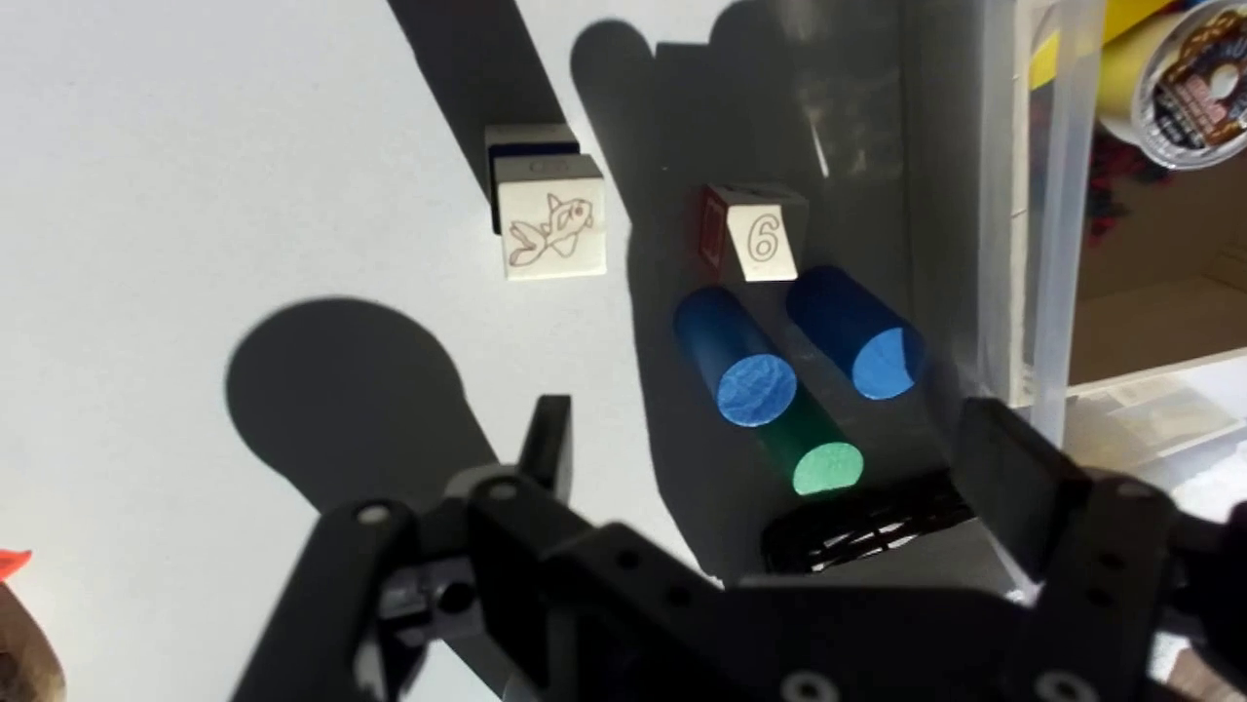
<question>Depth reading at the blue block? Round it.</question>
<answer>about 10 in</answer>
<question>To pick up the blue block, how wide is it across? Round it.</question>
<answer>about 1 in</answer>
